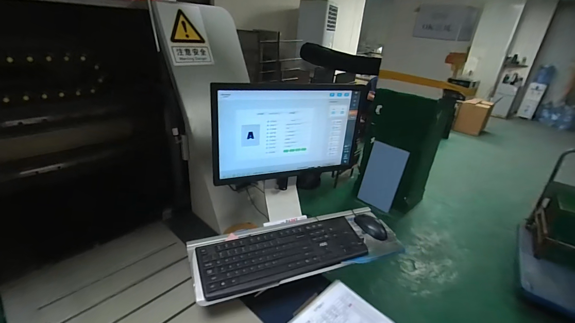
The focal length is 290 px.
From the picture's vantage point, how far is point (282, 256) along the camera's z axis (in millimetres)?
739

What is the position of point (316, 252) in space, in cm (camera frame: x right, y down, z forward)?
(7.8, 24.5, 77.0)

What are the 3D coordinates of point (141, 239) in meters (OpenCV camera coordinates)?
(-0.466, 0.250, 0.920)

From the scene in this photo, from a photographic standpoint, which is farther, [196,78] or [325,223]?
[196,78]

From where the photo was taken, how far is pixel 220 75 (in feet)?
3.363

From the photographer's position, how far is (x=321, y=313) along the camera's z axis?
0.730 metres

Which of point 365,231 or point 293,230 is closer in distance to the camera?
point 293,230

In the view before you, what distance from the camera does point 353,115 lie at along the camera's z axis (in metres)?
0.854

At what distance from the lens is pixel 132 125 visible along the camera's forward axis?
44.79 inches

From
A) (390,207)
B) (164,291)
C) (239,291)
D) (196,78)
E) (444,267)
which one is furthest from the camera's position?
(390,207)

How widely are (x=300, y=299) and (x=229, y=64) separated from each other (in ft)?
2.615

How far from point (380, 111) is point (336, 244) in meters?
2.051

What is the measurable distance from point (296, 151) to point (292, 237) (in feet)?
0.788

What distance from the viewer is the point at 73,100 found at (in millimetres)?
999

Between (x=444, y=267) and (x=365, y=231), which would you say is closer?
(x=365, y=231)

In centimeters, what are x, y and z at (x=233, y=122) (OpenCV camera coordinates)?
(-13.4, -9.8, 71.3)

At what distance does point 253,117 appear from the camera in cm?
73.0

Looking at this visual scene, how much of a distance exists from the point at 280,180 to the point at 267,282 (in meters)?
0.312

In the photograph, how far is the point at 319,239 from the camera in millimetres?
806

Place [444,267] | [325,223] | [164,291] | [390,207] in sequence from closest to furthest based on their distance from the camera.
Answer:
[164,291] < [325,223] < [444,267] < [390,207]

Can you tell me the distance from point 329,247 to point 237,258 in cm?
25.1

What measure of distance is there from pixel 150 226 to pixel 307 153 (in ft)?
2.023

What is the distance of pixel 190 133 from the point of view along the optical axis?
3.124 feet
